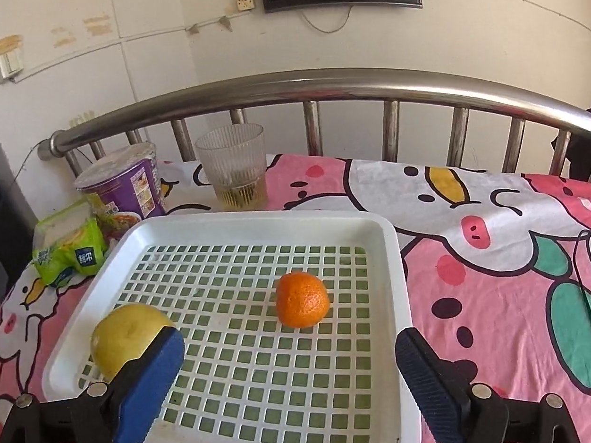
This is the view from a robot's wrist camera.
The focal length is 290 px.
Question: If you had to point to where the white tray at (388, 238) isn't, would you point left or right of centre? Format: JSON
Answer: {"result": "left"}

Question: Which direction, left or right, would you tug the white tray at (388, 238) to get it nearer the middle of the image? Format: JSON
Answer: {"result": "left"}

